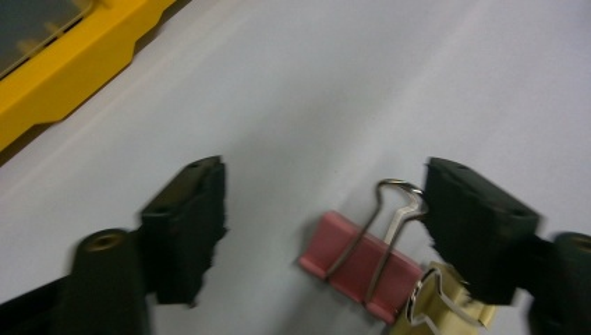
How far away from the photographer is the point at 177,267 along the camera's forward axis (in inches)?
2.64

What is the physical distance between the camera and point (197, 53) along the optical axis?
0.17 meters

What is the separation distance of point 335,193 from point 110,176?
10.9cm

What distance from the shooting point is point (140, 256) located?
0.06 meters

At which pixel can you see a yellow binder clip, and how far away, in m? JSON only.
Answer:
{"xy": [438, 309], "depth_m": 0.109}

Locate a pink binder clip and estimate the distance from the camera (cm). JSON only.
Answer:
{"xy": [358, 260], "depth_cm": 11.6}

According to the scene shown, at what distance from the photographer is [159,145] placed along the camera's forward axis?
0.497 ft

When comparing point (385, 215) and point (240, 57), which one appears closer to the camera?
point (385, 215)

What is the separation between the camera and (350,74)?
165 millimetres

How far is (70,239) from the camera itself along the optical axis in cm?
13.6

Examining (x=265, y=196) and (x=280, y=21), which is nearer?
(x=265, y=196)

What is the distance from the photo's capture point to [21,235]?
137 millimetres

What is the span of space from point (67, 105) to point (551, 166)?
0.24 metres

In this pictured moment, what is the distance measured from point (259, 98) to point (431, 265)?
0.374 ft

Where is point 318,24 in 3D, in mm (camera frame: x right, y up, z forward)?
(13, 85, 178)

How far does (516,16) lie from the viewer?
0.18 m

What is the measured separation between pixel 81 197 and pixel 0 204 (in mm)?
37

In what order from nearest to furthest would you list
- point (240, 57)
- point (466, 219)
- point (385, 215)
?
point (466, 219) < point (385, 215) < point (240, 57)

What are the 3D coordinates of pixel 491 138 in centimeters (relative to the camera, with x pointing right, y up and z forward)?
(9.8, 1.5, 15.0)
